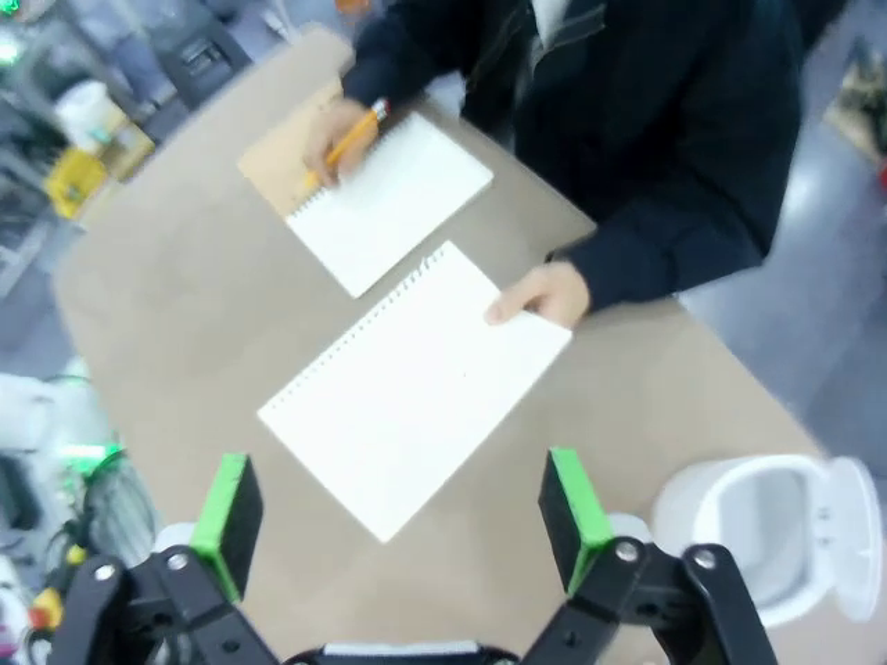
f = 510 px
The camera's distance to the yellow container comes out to 1.54 meters.
